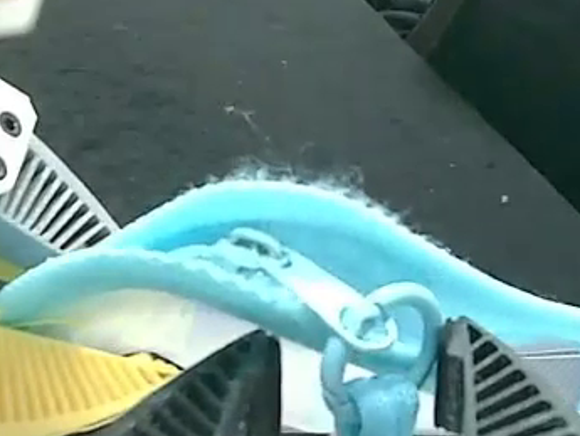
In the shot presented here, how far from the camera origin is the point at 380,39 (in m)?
0.57

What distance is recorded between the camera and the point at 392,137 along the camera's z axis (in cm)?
49.5

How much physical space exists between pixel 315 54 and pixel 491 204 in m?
0.16

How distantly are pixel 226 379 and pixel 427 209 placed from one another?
35.2cm

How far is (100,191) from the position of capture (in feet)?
1.27

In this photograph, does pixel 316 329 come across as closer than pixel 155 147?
Yes

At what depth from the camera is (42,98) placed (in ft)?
1.37

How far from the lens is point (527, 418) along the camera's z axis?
0.10m

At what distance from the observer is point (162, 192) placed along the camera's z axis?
15.68 inches

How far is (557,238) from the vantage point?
1.568 ft

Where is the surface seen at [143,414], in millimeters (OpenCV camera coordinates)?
(-20, 27, 107)

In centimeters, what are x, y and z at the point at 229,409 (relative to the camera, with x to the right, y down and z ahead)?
(-0.9, 2.8, 11.2)

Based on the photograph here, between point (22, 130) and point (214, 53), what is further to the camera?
point (214, 53)

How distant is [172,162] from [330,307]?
11.53 inches

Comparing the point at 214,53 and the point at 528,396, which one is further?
the point at 214,53

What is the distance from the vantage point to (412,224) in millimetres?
443

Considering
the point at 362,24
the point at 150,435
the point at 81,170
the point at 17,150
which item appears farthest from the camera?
the point at 362,24

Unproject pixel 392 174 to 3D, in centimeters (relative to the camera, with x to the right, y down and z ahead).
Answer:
(6.4, -2.7, 46.9)

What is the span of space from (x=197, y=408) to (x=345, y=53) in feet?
1.52

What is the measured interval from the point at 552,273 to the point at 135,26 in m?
0.30

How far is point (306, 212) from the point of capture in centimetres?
14.4

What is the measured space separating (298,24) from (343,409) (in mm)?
454

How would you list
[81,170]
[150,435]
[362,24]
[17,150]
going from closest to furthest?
[150,435] → [17,150] → [81,170] → [362,24]
